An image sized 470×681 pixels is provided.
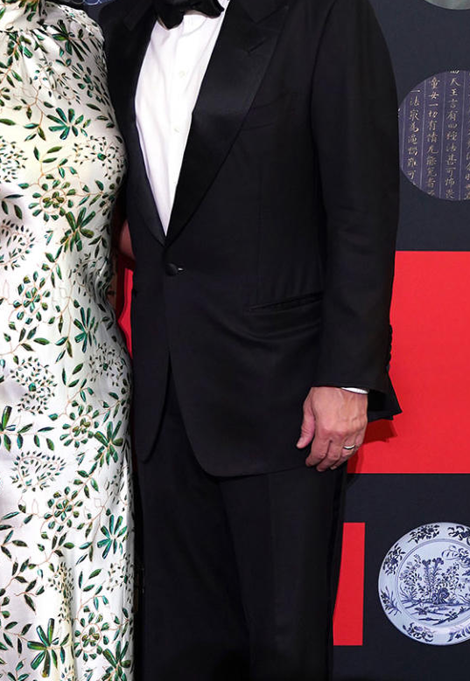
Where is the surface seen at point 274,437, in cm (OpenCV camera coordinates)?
(6, 15, 184)

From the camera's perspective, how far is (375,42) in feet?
5.93

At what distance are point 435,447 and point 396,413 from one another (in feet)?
0.99

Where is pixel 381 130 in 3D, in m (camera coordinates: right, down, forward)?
(0.22, -0.32, 1.80)

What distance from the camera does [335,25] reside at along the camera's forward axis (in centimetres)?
179

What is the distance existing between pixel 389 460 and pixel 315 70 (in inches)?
30.9

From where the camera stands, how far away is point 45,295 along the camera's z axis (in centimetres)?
184

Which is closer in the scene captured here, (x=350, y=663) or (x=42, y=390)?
(x=42, y=390)

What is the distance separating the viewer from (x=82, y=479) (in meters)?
1.91

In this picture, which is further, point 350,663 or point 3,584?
point 350,663

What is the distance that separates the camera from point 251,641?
6.20 feet

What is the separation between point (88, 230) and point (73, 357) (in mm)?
209

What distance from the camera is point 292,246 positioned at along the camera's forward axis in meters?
1.82

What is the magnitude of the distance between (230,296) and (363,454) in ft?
1.82

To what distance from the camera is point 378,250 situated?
70.0 inches

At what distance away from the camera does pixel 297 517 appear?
6.05 feet

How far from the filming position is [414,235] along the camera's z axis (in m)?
2.18

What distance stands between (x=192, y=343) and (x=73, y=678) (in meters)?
0.61

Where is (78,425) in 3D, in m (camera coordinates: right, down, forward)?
(-0.26, 0.14, 1.90)

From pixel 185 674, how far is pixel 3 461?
0.50 m
